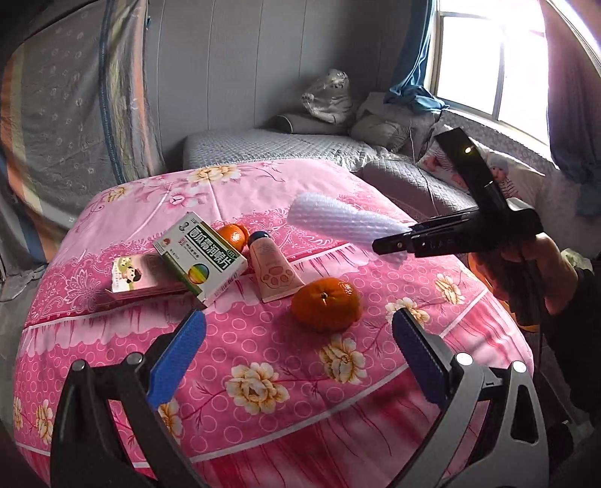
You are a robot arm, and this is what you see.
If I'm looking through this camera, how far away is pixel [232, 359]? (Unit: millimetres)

179 mm or so.

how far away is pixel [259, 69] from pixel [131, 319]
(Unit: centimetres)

Just about 198.0 cm.

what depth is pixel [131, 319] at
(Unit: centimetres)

Maybe 19.3 cm.

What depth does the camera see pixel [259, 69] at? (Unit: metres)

1.466 m or so.

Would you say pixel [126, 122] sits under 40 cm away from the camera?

No

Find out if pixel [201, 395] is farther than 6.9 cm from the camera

Yes

